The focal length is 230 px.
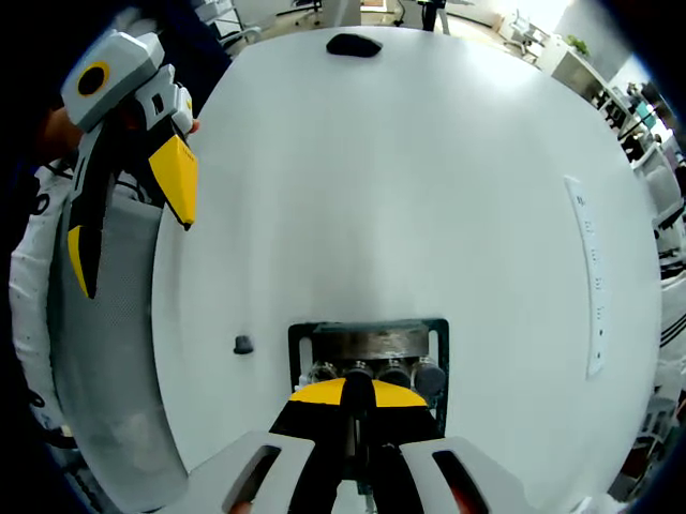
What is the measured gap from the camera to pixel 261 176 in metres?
0.216

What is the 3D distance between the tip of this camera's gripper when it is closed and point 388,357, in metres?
0.026

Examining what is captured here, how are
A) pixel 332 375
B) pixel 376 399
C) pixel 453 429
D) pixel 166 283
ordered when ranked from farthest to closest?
pixel 166 283
pixel 453 429
pixel 332 375
pixel 376 399

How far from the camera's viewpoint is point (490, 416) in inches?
6.71

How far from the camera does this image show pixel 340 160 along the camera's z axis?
0.215 m

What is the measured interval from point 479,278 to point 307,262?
0.162 meters

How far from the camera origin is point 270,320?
0.634 ft

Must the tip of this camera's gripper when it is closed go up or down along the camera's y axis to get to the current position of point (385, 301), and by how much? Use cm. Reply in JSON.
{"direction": "up", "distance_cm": 3.8}

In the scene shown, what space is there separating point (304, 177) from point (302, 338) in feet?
0.514

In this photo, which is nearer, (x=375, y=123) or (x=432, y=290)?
(x=432, y=290)

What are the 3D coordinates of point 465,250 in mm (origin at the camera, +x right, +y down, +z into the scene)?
(107, -23, 197)

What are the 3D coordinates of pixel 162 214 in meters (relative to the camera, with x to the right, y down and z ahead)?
(-0.256, -0.079, 0.218)

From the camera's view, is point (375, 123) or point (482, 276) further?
point (375, 123)

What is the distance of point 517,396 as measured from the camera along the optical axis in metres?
0.172

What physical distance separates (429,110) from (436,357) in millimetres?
287

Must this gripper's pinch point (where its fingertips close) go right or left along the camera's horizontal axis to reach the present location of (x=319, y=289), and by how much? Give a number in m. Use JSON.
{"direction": "left", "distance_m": 0.033}

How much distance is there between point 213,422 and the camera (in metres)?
0.177

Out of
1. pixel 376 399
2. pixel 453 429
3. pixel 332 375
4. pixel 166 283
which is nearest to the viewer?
pixel 376 399

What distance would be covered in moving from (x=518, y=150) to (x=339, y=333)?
0.320 meters

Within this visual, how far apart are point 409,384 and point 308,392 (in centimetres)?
6.2

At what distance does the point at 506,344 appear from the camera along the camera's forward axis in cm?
18.2

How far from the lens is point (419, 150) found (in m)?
0.215

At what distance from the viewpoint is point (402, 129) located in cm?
22.0

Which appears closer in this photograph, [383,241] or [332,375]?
[332,375]

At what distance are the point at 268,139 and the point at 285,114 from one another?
0.048 m

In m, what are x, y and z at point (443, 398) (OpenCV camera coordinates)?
(0.081, 0.112, 0.171)

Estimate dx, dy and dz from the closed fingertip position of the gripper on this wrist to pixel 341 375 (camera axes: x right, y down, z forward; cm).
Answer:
(-1.2, 0.6, 1.5)
